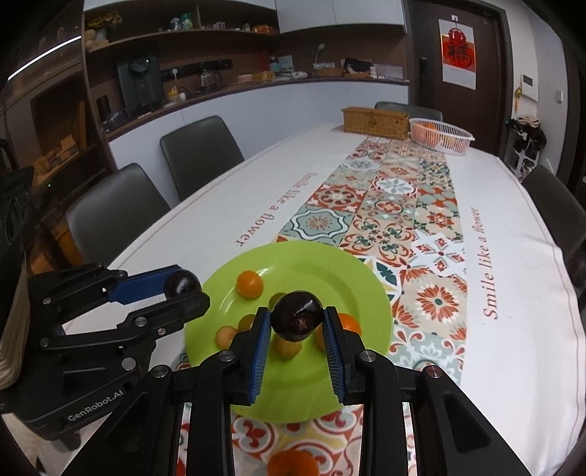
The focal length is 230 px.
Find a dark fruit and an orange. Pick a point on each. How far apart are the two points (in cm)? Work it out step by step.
Dark fruit: at (297, 313), depth ≈ 11.3 cm
Orange: at (249, 283), depth ≈ 24.7 cm
Gap in the image plane ≈ 5.4 cm
Depth gap = 24.7 - 11.3 = 13.4 cm
Straight-line distance = √(gap in the image plane² + depth gap²) = √(5.4² + 13.4²) = 14.4 cm
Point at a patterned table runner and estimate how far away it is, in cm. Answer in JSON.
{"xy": [387, 207], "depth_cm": 37.9}
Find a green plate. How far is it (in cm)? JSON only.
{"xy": [296, 392], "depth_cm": 16.9}
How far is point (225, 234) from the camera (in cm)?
37.2
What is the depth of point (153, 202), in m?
0.69
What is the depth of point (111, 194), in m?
0.58
